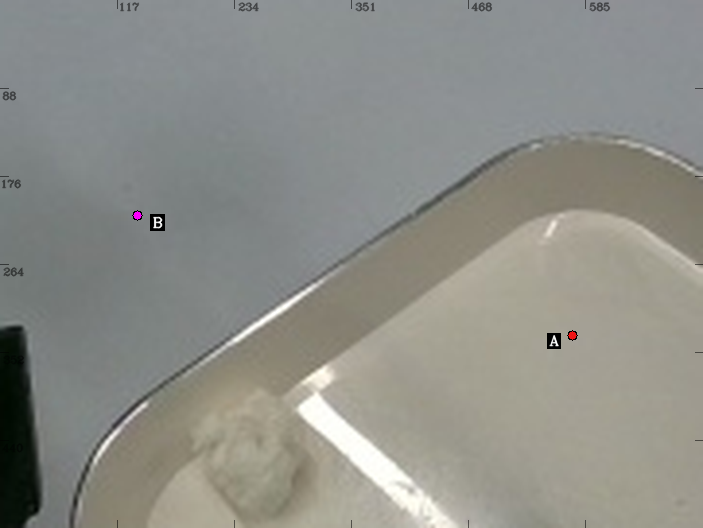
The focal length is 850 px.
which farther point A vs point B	Point B.
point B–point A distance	4.8 inches.
